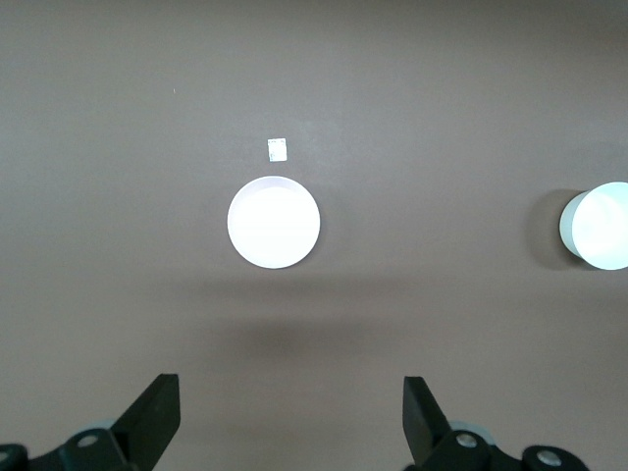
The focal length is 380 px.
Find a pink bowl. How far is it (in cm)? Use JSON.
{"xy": [275, 222], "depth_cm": 53.1}
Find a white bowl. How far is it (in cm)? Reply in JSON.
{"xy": [597, 225], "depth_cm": 52.1}
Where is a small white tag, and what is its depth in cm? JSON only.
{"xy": [279, 149], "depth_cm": 52.6}
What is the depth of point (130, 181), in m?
0.52
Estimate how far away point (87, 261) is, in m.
0.53
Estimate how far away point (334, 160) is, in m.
0.53
